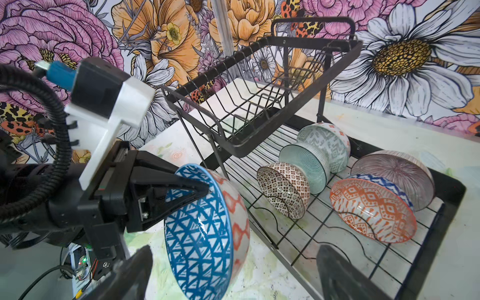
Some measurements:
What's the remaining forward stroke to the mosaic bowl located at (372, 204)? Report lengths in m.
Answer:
0.178
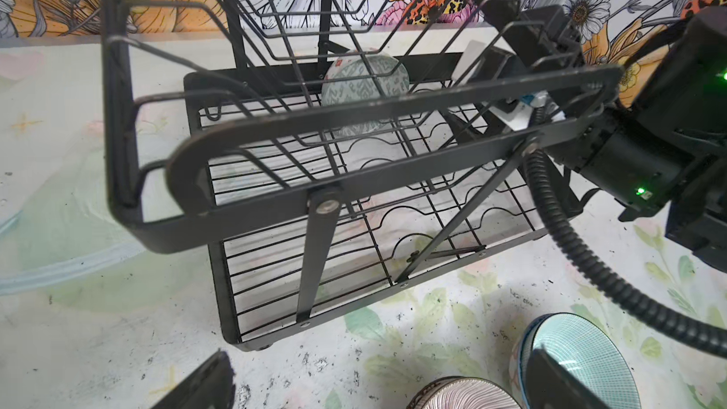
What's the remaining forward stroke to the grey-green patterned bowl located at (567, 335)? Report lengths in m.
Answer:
0.156
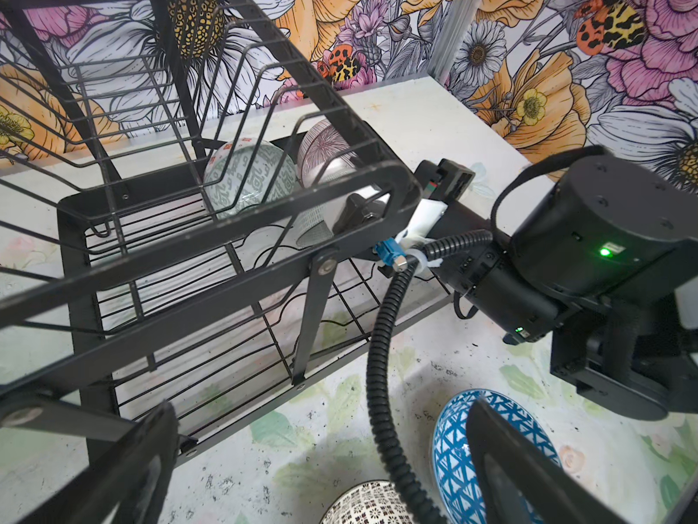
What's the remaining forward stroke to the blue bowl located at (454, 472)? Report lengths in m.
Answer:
0.082
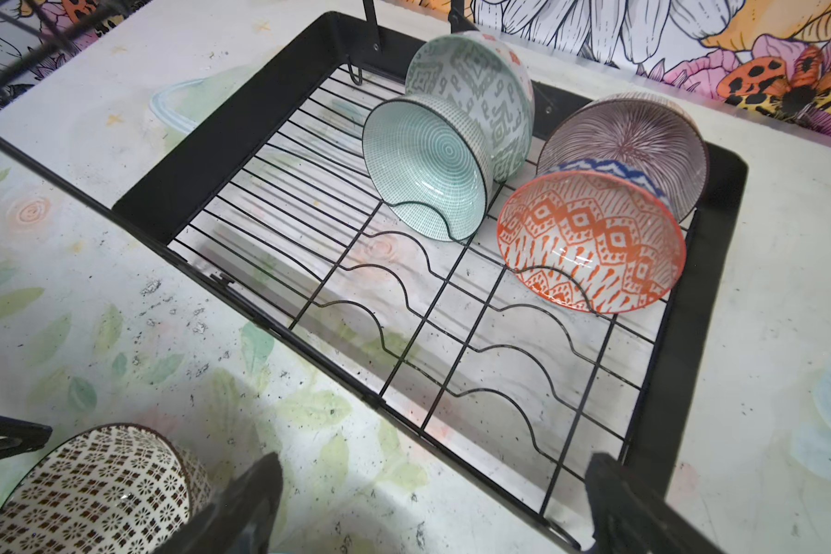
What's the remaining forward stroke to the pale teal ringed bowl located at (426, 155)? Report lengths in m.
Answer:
0.226
